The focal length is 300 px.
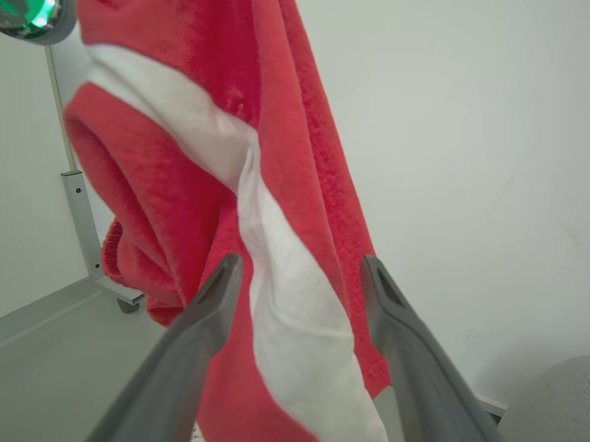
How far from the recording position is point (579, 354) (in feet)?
1.461

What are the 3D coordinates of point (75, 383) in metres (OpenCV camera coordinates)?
(-0.482, 0.356, 0.630)

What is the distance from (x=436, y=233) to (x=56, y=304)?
0.962 m

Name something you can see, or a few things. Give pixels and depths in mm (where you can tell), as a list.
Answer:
- wheeled metal leg (80,215): 796 mm
- striped fabric (283,185)

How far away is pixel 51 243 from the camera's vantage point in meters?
0.763

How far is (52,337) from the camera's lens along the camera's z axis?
750 millimetres

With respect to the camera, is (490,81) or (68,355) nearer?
(490,81)

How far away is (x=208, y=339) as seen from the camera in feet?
0.256

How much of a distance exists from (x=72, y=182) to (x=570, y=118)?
99.6 centimetres

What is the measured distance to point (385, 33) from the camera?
46.1 centimetres

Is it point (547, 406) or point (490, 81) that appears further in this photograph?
point (490, 81)

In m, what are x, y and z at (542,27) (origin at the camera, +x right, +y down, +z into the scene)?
(0.310, -0.244, 0.368)

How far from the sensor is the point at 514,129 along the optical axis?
1.356 ft

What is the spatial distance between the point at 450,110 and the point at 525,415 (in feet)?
1.426

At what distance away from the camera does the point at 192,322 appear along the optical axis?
3.03 inches

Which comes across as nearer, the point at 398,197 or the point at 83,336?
the point at 398,197

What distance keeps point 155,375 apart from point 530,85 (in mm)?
520

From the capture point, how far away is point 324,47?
1.670ft
